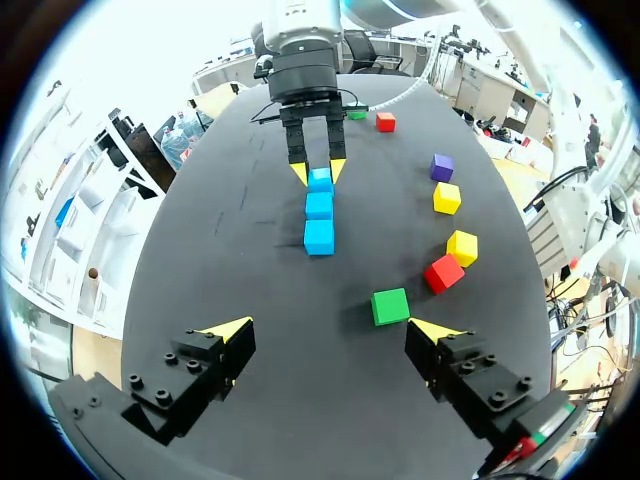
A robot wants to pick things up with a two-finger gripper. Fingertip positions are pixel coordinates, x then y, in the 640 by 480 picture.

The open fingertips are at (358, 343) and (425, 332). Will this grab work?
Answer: No

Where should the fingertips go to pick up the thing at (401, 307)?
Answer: [[362, 314], [411, 304]]

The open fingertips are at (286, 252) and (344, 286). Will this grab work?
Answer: No

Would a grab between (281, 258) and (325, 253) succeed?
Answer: No

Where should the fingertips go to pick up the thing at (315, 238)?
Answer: [[298, 242], [343, 240]]

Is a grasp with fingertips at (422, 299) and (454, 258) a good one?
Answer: No

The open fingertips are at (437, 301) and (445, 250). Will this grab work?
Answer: No

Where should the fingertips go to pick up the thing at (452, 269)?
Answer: [[432, 250], [446, 306]]

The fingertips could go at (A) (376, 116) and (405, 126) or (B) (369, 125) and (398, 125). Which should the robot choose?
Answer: B

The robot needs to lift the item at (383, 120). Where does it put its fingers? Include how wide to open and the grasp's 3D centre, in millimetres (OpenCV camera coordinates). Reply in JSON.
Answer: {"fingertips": [[371, 125], [397, 125]], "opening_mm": 53, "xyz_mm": [109, -234, 358]}

